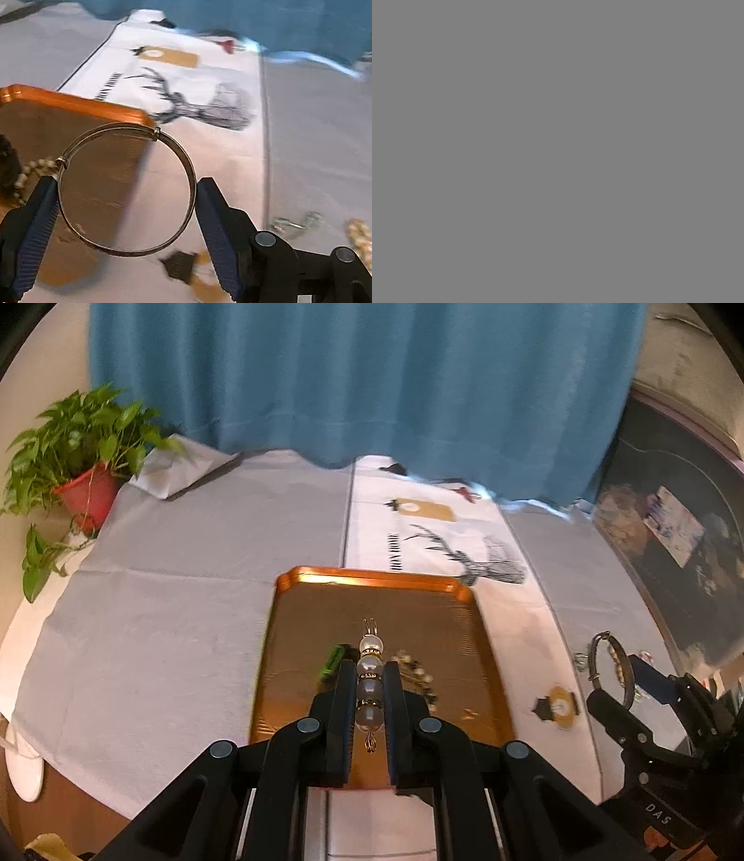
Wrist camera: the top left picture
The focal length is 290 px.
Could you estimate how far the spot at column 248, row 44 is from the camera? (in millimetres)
619
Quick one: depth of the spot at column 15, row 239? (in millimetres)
68
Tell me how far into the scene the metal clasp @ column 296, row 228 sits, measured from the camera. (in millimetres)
300
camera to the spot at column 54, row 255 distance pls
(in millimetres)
239
